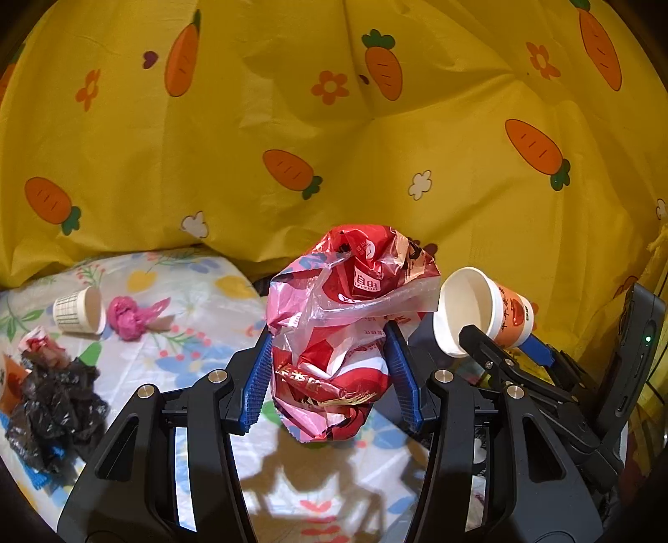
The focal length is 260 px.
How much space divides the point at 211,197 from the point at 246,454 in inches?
16.90

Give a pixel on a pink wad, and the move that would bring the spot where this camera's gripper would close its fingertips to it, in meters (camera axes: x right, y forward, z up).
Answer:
[130,318], offset (-0.263, 0.121, -0.033)

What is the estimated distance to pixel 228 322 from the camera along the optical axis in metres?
0.347

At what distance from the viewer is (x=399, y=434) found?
24.0 cm

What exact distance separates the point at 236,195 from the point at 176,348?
0.341 meters

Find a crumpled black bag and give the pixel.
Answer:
(54, 409)

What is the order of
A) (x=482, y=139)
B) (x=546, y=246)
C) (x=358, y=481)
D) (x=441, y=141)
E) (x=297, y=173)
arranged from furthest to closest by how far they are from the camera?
(x=297, y=173) → (x=441, y=141) → (x=482, y=139) → (x=546, y=246) → (x=358, y=481)

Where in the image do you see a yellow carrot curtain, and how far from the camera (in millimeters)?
[334,125], 536 millimeters

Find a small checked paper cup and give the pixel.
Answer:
[79, 311]

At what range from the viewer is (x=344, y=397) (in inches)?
3.40

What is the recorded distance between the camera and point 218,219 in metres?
0.471

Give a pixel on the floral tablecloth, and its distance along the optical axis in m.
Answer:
[201, 293], 0.376 m

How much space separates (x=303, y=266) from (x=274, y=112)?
1.671 ft

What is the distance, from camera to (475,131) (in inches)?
15.70

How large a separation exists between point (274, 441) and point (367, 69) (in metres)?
0.660

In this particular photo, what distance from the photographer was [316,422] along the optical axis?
0.085m

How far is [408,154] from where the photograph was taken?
1.708 ft

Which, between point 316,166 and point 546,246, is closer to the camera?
point 546,246

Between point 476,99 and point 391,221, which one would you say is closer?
point 476,99

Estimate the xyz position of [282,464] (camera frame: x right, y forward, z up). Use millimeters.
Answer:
(-46, 186, -190)

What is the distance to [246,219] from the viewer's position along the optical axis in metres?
0.538

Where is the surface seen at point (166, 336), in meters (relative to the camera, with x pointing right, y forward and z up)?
(-0.227, 0.290, -0.097)
